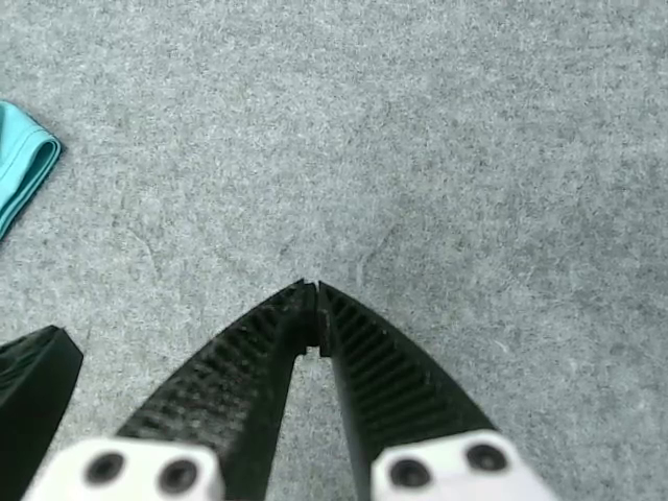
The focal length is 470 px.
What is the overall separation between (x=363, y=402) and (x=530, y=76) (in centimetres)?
21.3

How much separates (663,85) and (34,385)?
0.280 m

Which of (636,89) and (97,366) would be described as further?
(97,366)

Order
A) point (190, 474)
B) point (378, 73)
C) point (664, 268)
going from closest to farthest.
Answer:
1. point (190, 474)
2. point (664, 268)
3. point (378, 73)

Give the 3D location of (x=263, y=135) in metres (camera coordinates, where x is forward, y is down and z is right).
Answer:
(0.270, -0.062, -0.036)

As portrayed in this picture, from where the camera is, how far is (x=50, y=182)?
30.3cm

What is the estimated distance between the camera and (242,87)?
27.7 centimetres

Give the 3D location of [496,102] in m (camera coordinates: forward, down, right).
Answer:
(0.242, -0.072, 0.087)

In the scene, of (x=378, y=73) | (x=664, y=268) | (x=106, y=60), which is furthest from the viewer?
(x=106, y=60)

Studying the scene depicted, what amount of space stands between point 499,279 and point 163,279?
184mm

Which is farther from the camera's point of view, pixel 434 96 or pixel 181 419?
pixel 434 96

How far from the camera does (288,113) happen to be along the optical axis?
268 millimetres

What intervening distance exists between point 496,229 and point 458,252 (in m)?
0.021

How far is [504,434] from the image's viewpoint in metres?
0.225

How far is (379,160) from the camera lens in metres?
0.252

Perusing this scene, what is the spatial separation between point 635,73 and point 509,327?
0.448ft

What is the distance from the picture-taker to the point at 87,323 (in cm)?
28.4

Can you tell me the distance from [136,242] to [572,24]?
26.4 centimetres

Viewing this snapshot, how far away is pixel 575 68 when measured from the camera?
0.236 metres

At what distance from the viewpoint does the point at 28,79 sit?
0.319 metres

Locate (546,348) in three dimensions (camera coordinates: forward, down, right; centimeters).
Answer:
(22.5, 5.0, 10.4)

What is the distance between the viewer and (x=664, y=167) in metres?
0.222
